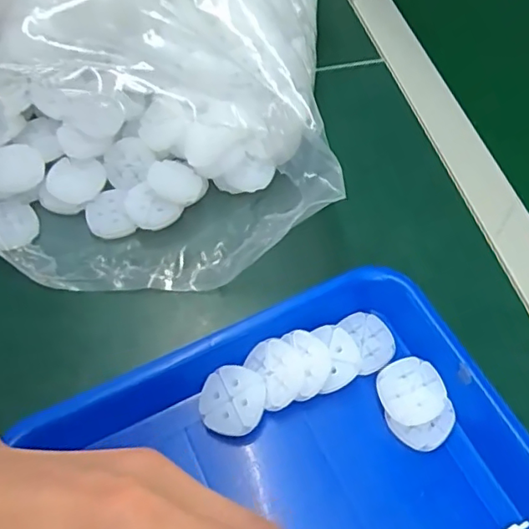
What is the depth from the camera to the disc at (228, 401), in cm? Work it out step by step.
Edge pixels: (232, 365), (232, 437)
Physical size across the view ≈ 3.8 cm
Apparent size = 437 - 365 = 72 px
Focal length ≈ 550 px
Distance from the camera = focal length * physical size / apparent size = 550 * 3.8 / 72 = 29.0 cm
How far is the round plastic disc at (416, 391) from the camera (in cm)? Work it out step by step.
Edge pixels: (398, 360), (425, 424)
Physical size across the view ≈ 3.8 cm
Apparent size = sqrt((425 - 398)^2 + (424 - 360)^2) = 69 px
Distance from the camera = focal length * physical size / apparent size = 550 * 3.8 / 69 = 30.3 cm
